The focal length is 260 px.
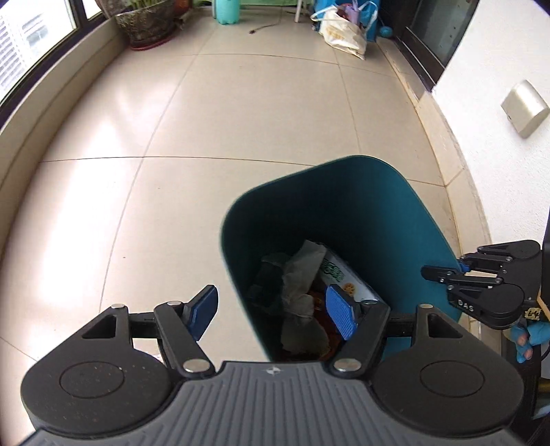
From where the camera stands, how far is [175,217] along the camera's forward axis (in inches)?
21.53

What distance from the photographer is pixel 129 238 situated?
1.691 feet

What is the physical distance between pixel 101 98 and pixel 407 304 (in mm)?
1124

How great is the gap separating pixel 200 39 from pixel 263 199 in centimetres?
113.6

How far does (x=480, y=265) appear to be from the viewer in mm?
209

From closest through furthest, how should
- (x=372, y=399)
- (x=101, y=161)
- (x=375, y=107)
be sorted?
(x=372, y=399) < (x=101, y=161) < (x=375, y=107)

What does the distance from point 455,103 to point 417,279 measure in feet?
2.182

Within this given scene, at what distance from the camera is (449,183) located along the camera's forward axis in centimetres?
64.3

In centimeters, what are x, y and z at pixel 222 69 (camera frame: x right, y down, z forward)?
(-19.4, -58.2, 82.2)

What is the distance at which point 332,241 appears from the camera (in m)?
0.427

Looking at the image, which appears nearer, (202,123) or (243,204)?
(243,204)

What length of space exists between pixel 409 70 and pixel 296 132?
2.396ft

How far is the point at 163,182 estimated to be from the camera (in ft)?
1.925

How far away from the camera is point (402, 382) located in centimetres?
4.8

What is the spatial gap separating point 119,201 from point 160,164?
0.145 metres

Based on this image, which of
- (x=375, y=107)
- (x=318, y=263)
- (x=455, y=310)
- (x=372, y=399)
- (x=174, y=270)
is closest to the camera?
(x=372, y=399)

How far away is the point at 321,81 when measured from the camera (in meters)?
0.824

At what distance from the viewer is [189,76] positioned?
0.793 metres

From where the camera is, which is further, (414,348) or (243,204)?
(243,204)

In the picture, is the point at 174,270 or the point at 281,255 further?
the point at 174,270

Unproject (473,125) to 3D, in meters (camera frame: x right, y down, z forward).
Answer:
(0.561, -0.280, 0.525)

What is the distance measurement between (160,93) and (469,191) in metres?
1.011

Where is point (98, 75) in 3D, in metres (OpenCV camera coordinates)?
(-0.798, -0.680, 0.815)
